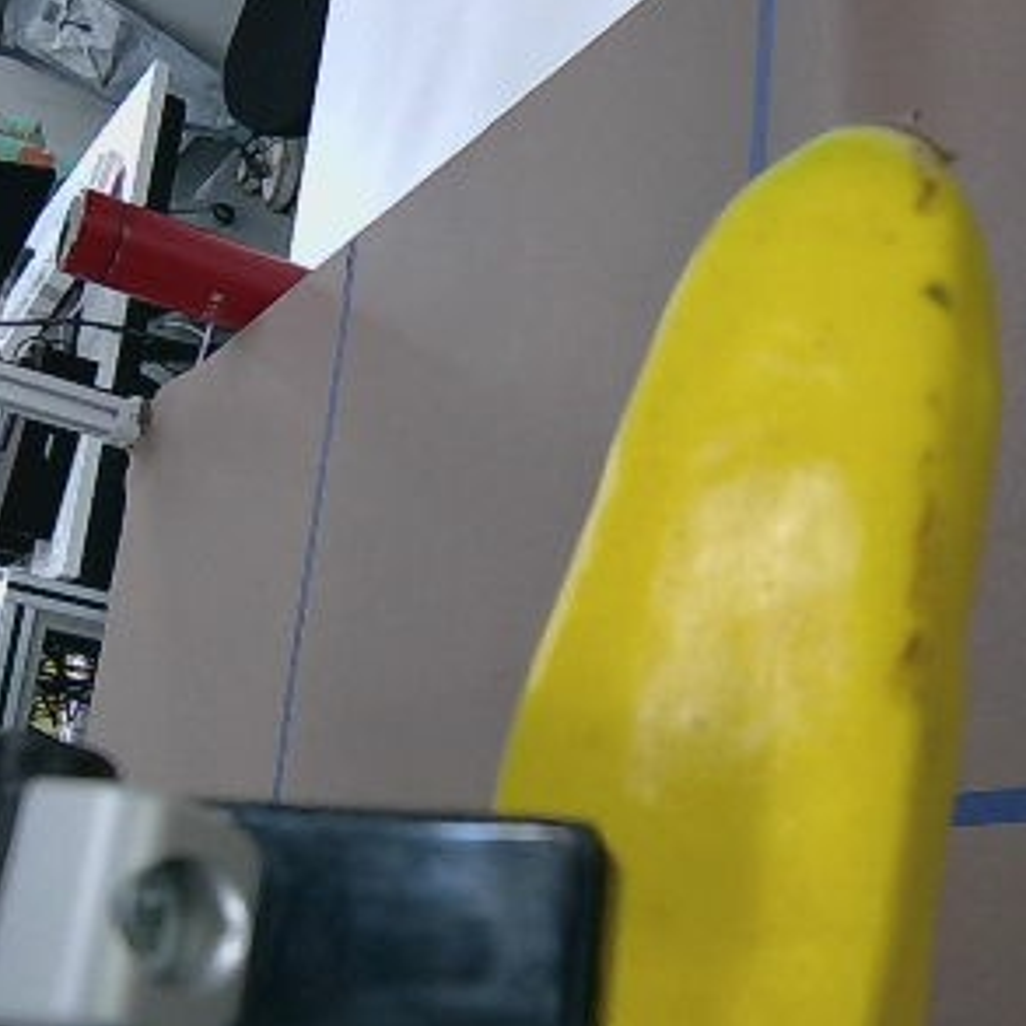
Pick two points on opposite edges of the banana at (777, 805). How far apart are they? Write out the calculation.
Actual span ≈ 4.2 cm
Edge pixels: (505, 767), (945, 829)
Span in the image = √((945 − 505)² + (829 − 767)²) = 444 px
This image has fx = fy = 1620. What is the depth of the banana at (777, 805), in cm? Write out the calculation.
Depth = focal length × actual span ÷ span in the image = 1620 × 4.2 ÷ 444 = 15.3 cm
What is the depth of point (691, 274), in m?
0.173
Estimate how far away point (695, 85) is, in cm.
70.1
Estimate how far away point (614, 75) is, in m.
0.769
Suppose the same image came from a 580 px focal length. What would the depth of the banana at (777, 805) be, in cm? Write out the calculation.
Depth = focal length × actual span ÷ span in the image = 580 × 4.2 ÷ 444 = 5.5 cm
